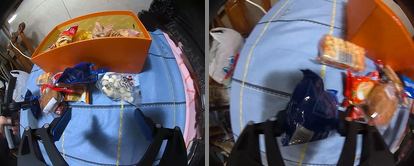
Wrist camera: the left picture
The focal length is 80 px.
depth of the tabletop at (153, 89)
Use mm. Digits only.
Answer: 174
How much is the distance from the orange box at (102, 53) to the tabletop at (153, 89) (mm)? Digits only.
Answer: 154
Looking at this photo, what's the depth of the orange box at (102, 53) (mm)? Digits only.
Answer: 143
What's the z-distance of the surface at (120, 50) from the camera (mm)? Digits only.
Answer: 130
